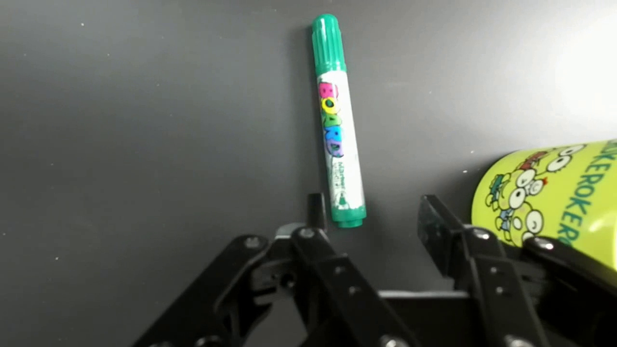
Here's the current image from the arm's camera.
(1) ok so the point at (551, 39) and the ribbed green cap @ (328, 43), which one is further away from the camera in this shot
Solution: The point at (551, 39).
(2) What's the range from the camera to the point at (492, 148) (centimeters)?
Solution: 22 cm.
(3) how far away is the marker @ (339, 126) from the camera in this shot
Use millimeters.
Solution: 194 mm.
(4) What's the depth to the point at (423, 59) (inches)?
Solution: 9 in.
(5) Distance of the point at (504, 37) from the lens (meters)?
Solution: 0.22 m.
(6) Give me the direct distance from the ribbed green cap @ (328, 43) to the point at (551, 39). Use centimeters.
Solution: 15 cm.
